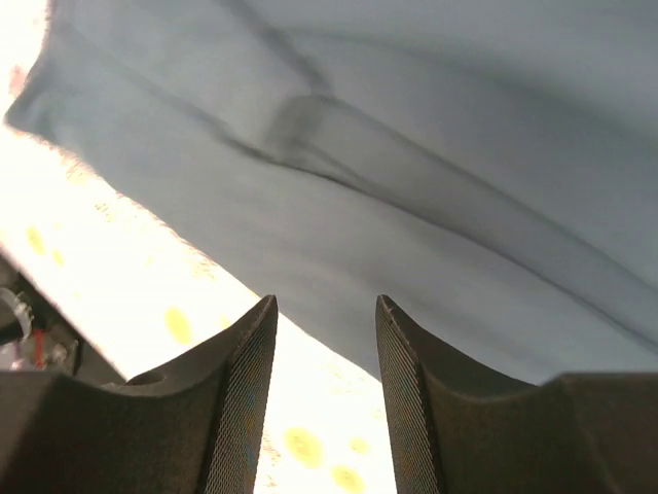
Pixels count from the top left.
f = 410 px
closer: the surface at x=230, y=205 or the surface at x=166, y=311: The surface at x=230, y=205
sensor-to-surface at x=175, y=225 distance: 12.5in
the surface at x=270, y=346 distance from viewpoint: 5.1in
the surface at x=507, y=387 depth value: 2.7in
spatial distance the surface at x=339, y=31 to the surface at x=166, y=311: 10.4in
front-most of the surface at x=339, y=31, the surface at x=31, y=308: The surface at x=339, y=31
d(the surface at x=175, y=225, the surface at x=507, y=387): 11.6in
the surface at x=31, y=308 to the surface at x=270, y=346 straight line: 18.2in
